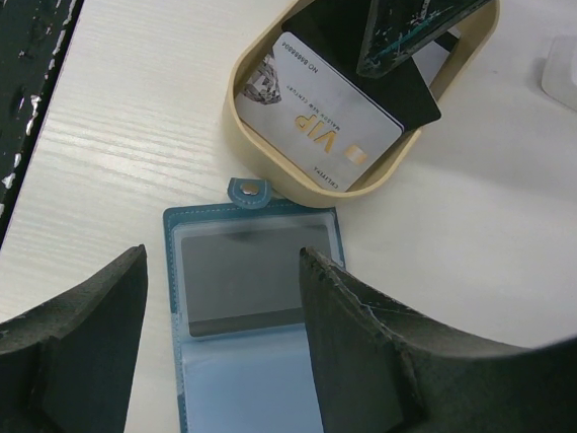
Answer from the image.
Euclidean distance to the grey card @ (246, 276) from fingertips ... 9.7 centimetres.
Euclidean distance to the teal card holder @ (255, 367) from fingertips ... 10.9 centimetres.
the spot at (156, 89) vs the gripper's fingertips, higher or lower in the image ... Higher.
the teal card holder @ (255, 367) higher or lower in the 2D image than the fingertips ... Lower.
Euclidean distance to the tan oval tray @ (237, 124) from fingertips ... 9.8 centimetres.
